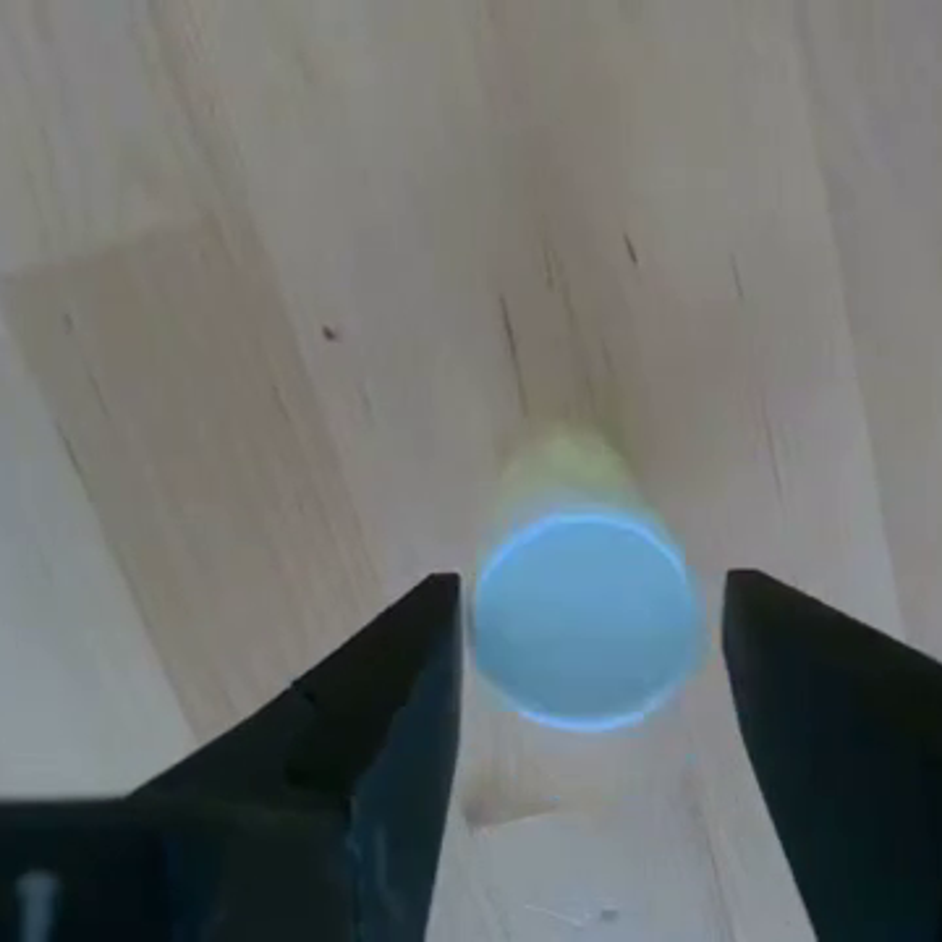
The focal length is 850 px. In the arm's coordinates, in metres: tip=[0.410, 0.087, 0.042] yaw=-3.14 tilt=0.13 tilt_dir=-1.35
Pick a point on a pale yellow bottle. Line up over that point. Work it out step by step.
Pale yellow bottle: pixel (584, 592)
Spot straight below the gripper: (598, 607)
Error right in the picture ≈ -0.002 m
Error up in the picture ≈ 0.006 m
Picture right, in the arm's axes = (cos(yaw), sin(yaw)) = (cos(-3.14), sin(-3.14)) = (-1.000, -0.002)
Picture up, in the arm's axes = (-sin(yaw), cos(yaw)) = (0.002, -1.000)
Move = error right * picture right + error up * picture up = -0.002 * (-1.000, -0.002) + 0.006 * (0.002, -1.000) = (0.002, -0.006) m
New position = tip + move = (0.410, 0.087) + (0.002, -0.006) = (0.412, 0.081) m
Distance to move = sqrt(0.002^2 + (-0.006)^2) = 0.006 m
Lined up before moving (within 0.02 m)? 0.006 < 0.02, so yes
